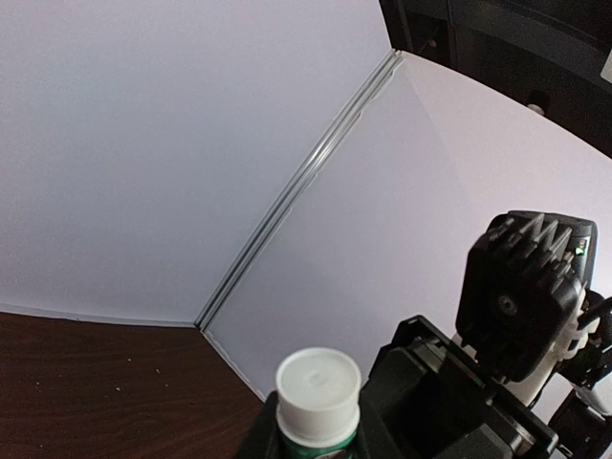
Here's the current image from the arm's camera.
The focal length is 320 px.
Any idea how far pixel [131, 189] is from pixel [514, 420]?
A. 57 centimeters B. 125 centimeters
A
Any idea how far pixel [537, 293] is from pixel [373, 105]?
A. 166 centimeters B. 84 centimeters C. 43 centimeters D. 327 centimeters
B
Any idea how far pixel [334, 255] is from pixel [148, 197]?
A. 68 centimeters B. 43 centimeters
B
How far into the scene is pixel [514, 420], counting from the camera?
A. 19 centimeters B. 11 centimeters
B
Pixel [537, 293] is less than 4 centimeters from camera, true?
A. No B. Yes
A
which of pixel [171, 267] and pixel [373, 105] does the camera see from farther away
A. pixel [373, 105] B. pixel [171, 267]
A
State how much farther from the camera pixel [334, 255] is than pixel [148, 197].
A. 10 centimeters B. 5 centimeters C. 50 centimeters D. 23 centimeters
D
What's the z-distance of pixel [131, 189] from the camera?
A. 49 centimeters B. 9 centimeters C. 15 centimeters D. 27 centimeters
A
